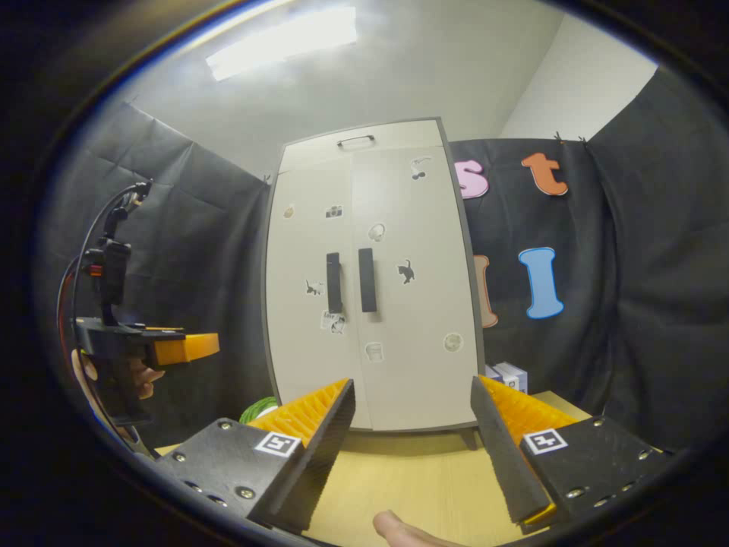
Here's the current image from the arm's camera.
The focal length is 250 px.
Question: Please identify which of the point at (263,295) and the point at (260,159) is nearest the camera.
Answer: The point at (263,295).

Question: Please identify which of the point at (439,413) and the point at (280,399) is nearest the camera.
Answer: The point at (439,413).

Question: Please identify which of the point at (336,216) and the point at (495,170) is nearest the camera.
Answer: The point at (336,216).

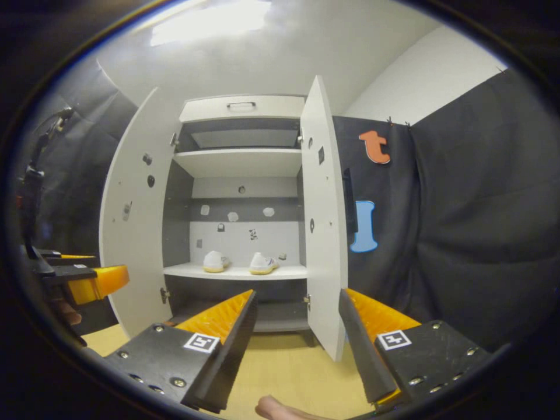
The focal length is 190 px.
Question: Please identify which of the point at (410,115) and the point at (336,240) is nearest the camera.
Answer: The point at (336,240).

Question: Please identify which of the point at (325,205) and the point at (316,185) is nearest the camera.
Answer: The point at (325,205).

Question: Please identify which of the point at (244,262) and the point at (402,122) is nearest the camera.
Answer: The point at (244,262).

